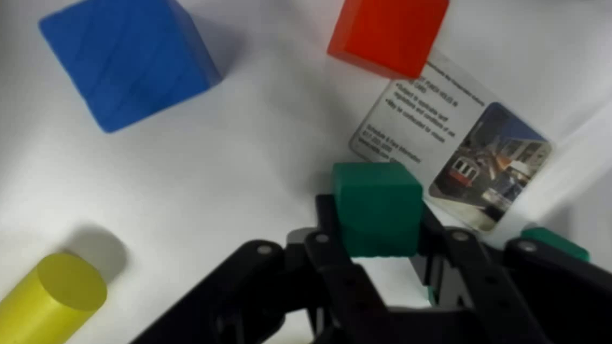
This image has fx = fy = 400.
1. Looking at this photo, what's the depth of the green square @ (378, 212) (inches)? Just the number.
5.6
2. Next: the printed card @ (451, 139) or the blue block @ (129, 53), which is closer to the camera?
blue block
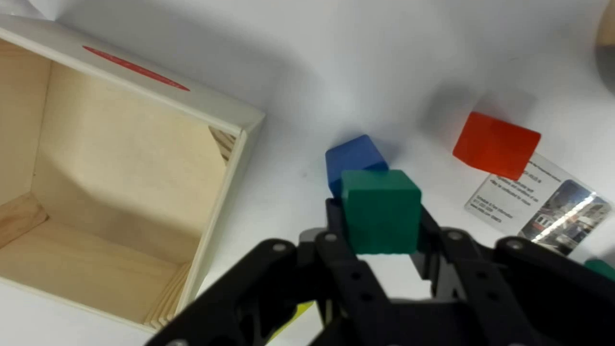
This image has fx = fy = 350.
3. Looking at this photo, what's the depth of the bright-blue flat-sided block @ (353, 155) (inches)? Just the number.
7.6
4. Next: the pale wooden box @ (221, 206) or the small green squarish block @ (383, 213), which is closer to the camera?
small green squarish block
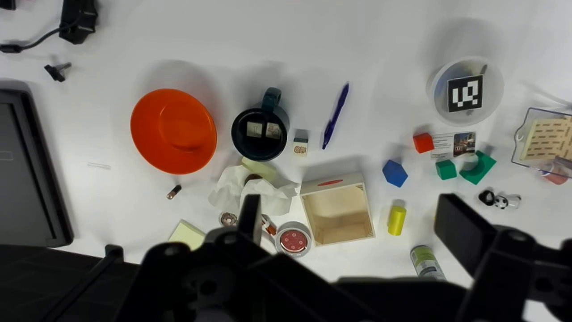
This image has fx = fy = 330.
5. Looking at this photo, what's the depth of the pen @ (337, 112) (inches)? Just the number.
26.0
